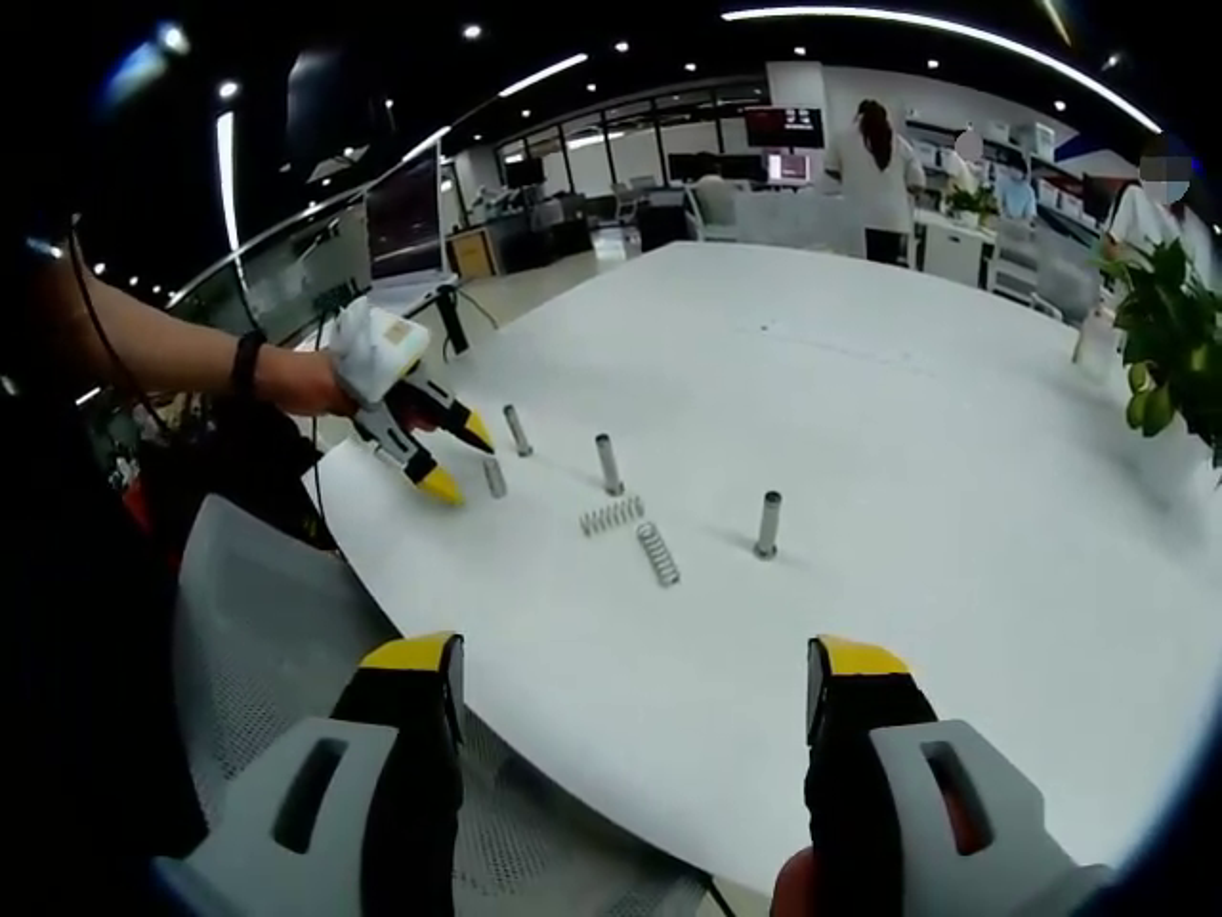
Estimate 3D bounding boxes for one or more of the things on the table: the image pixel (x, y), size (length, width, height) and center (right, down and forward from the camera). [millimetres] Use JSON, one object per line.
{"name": "metal cylindrical pin", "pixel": [764, 547], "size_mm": [15, 11, 55], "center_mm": [107, 48, 258]}

